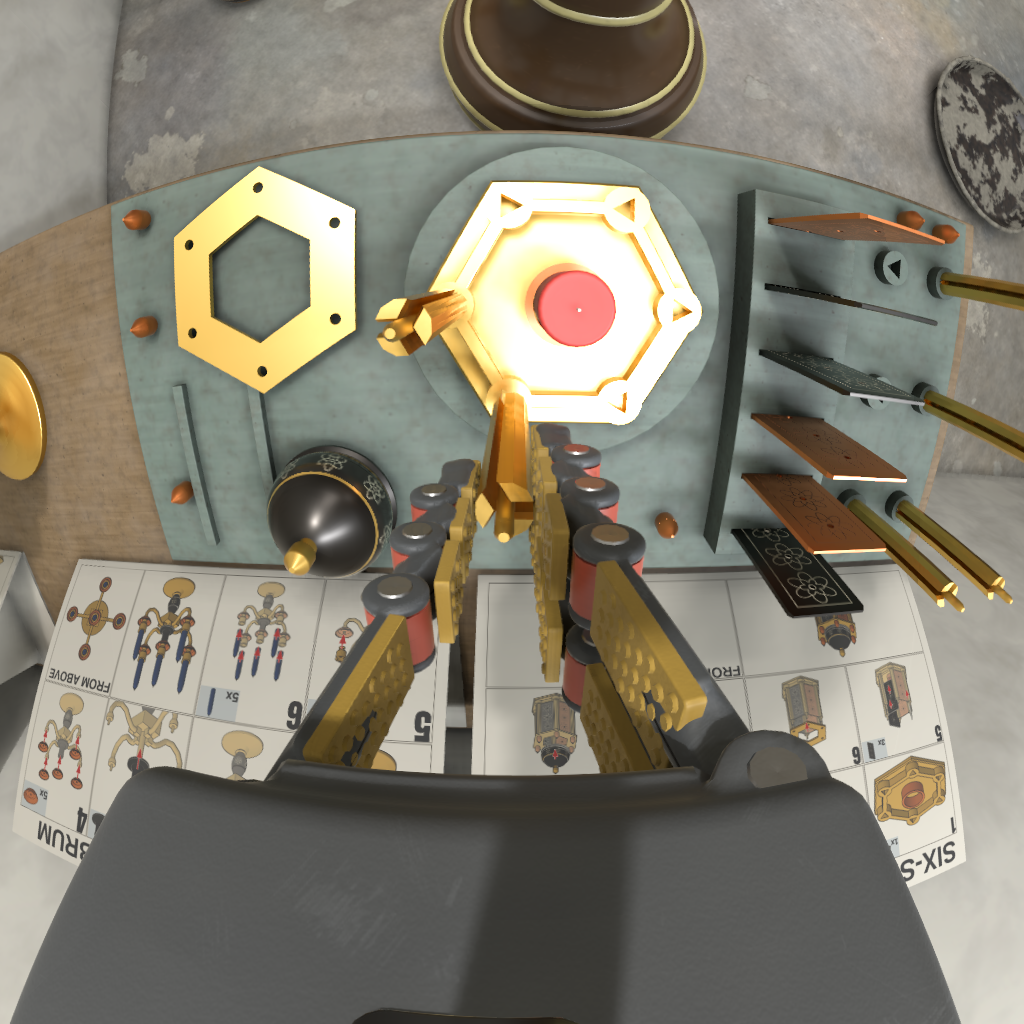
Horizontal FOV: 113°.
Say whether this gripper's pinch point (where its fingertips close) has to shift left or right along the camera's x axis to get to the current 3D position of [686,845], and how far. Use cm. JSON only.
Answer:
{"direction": "right", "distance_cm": 1.9}

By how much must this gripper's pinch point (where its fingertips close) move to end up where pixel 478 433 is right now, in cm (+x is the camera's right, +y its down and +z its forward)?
(-2.1, -5.3, 19.2)

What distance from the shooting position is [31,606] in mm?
462

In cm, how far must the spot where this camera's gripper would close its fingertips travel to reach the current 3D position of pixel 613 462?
21.7

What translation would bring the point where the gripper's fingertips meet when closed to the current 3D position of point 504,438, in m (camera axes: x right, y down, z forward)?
(-0.001, -0.027, 0.035)

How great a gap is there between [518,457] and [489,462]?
0.035 feet

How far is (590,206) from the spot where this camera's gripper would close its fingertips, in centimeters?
19.1

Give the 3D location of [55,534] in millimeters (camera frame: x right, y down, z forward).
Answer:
(-503, 25, 417)

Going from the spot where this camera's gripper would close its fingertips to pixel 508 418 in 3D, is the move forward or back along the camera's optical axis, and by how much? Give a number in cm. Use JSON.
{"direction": "forward", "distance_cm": 6.1}

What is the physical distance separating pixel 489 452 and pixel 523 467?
2.4 centimetres

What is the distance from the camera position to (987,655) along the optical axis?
0.536 meters

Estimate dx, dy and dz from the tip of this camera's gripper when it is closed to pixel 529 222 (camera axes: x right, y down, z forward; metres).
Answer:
(0.012, -0.163, 0.096)

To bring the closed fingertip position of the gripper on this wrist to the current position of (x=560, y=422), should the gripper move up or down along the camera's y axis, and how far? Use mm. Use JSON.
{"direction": "up", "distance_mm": 54}

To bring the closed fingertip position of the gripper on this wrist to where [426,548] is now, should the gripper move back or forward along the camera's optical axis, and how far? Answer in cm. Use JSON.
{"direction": "back", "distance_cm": 4.3}

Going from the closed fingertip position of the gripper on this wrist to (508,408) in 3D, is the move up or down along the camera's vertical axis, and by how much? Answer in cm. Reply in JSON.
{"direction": "up", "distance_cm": 4.8}

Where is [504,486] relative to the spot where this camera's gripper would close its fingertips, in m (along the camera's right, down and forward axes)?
(0.000, -0.006, -0.008)

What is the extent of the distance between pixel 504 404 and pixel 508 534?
4.82 inches

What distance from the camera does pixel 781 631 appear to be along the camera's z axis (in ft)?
1.267

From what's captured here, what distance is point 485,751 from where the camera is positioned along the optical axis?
0.340 metres

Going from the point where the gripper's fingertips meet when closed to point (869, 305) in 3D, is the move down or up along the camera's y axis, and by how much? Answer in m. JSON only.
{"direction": "up", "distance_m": 0.096}
